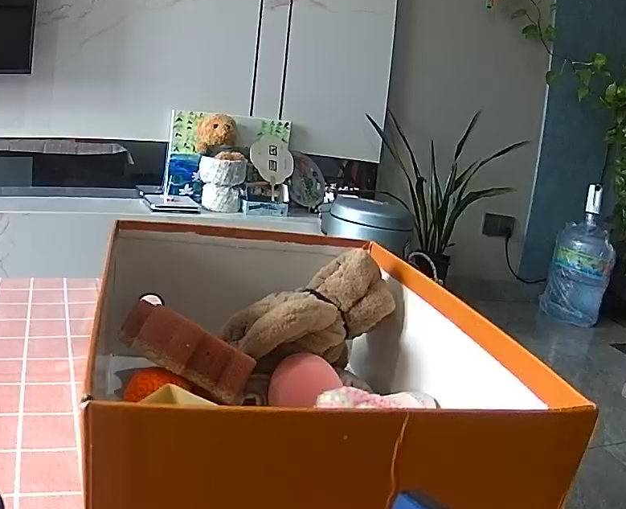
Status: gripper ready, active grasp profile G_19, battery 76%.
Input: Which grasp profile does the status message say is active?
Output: Grasp profile G_19.
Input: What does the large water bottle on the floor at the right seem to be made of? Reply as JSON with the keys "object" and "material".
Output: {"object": "water bottle", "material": "clear plastic"}
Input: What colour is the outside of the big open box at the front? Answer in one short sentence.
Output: The outside of the box is orange.
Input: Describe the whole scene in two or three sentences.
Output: An open box holding soft toys and other small items is in the foreground of a room. Behind it is a long, low cabinet with a teddy bear and other decorations on it. A potted plant with long, pointed leaves and a large water bottle stand to the right.
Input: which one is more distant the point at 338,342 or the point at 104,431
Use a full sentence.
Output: Seen from the camera, of the point at 338,342 and the point at 104,431 the further one is the point at 338,342.
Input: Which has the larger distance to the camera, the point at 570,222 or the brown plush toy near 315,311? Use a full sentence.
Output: In terms of distance to the camera, between the point at 570,222 and the brown plush toy near 315,311 the larger belongs to the point at 570,222.
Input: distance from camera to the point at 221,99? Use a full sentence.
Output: Relative to the camera, the point at 221,99 sits at a depth of 1870 mm.
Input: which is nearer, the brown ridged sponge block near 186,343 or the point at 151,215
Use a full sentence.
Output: Out of the brown ridged sponge block near 186,343 and the point at 151,215, closest to the camera is the brown ridged sponge block near 186,343.
